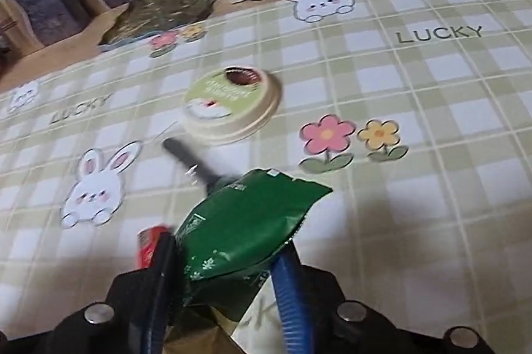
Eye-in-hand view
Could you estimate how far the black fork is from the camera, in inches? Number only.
12.0
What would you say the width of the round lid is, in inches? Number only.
3.3
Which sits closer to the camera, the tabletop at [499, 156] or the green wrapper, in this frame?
green wrapper
